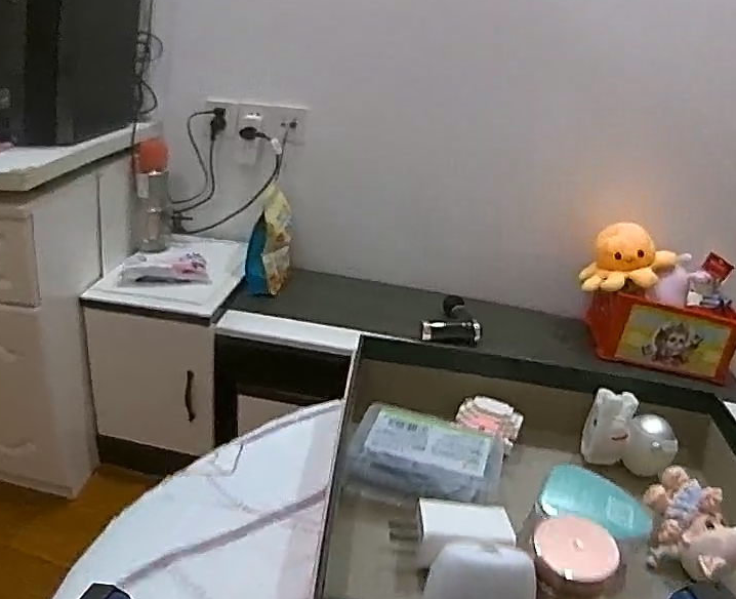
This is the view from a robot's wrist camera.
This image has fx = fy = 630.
How far is it from the surface at <432, 356> over to the surface at <226, 317>? In cm, please. Answer in a sentence.
Answer:
It's about 87 cm.
If I'm looking through this camera, how far away is the surface at <153, 480>? In cm, please. Answer in a sentence.
Answer:
Its depth is about 134 cm.
Say the depth of the surface at <258, 452>. In cm, please. Tell me briefly.
Answer:
Estimated at 39 cm.
how far the surface at <706, 32> from the surface at <258, 452>
In cm, please. Tell me briefly.
Answer:
About 136 cm.
What's the range from the camera to the surface at <706, 32>? In cm, please. Answer in a sentence.
Answer:
I'd estimate 119 cm.
I need to know: is the surface at <174, 368> nearer the camera than the surface at <432, 356> is? True or false?
Answer:
False
Quick check: how far is the surface at <153, 480> from the surface at <174, 368>? In cm, please. Tell me briefly.
Answer:
~30 cm
What's the distance to the surface at <110, 26> from the camera position? In cm, please. Tell me briefly.
Answer:
About 117 cm.
